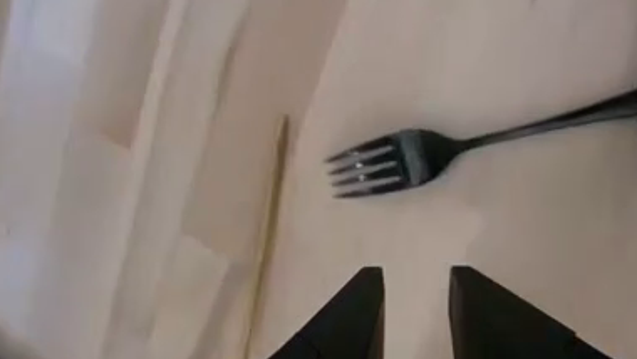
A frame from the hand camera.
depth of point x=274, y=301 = 279 mm.
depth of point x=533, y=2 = 206 mm.
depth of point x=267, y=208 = 274 mm.
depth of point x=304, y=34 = 254 mm.
